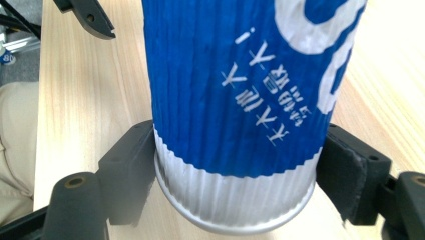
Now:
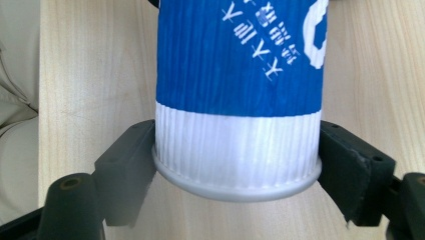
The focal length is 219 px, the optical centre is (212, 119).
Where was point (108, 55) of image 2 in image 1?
[97, 128]
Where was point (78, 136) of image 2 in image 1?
hidden
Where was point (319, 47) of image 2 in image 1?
moved
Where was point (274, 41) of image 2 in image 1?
moved
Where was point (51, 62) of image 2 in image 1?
[46, 145]
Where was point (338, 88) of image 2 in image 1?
hidden
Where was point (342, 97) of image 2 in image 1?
hidden
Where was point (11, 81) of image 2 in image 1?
[14, 176]
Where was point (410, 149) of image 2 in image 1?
[408, 150]
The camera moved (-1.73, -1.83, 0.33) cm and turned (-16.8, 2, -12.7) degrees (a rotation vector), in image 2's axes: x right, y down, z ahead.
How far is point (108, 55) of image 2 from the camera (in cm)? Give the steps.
Same point in image 1: (97, 128)
Lens distortion: small
Corrected for the turn = (97, 128) rotated by (16.8, -2, 12.7) degrees = (89, 34)
Disparity in y = 34 − 55 = -21 px
Pixels from centre = 34 − 119 = -85 px
Depth = (focal length × move down − pixels from centre × move ahead) / disparity = (219 × (-1.83) − (-85) × 0.33) / (-21) = (-400.77 − (-28.05)) / (-21) = -372.72 / (-21) = 17.7 cm
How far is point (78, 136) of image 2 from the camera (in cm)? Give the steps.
Same point in image 1: hidden, so can't triangulate
Depth by eye ≈ 16.8 cm
